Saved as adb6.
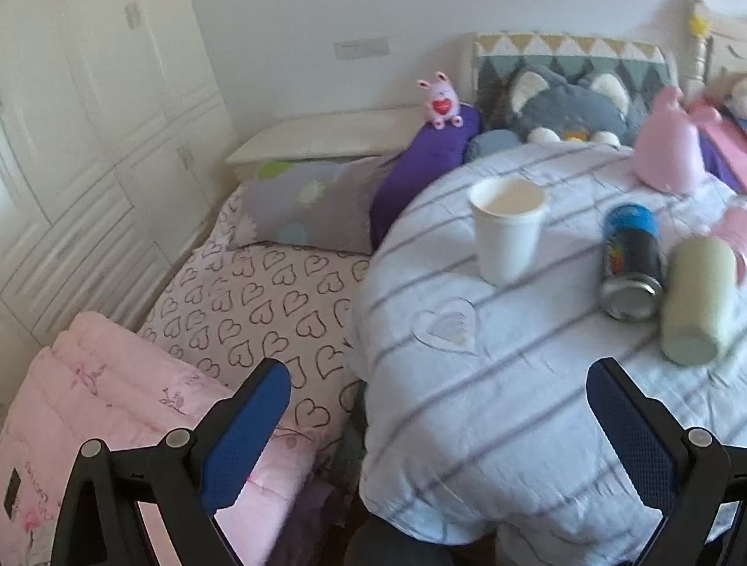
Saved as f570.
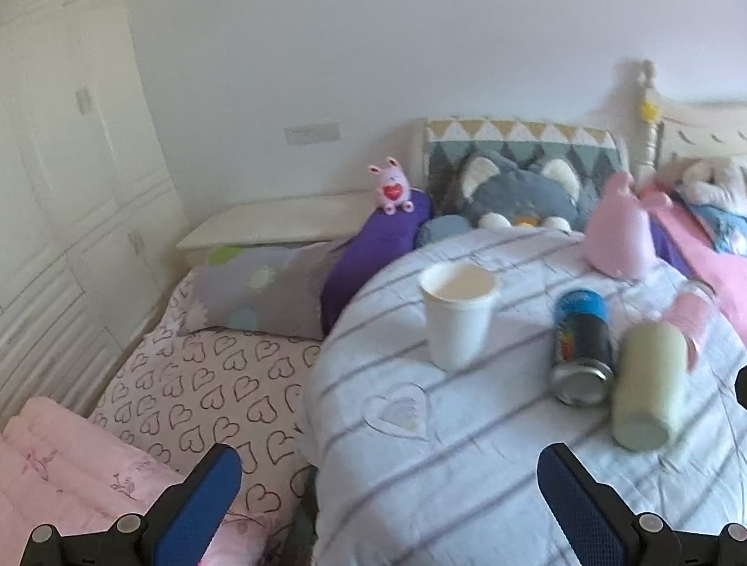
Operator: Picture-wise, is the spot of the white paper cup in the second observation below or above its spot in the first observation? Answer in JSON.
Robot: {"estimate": "below"}
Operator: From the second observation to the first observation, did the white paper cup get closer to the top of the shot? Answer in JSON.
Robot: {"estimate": "yes"}
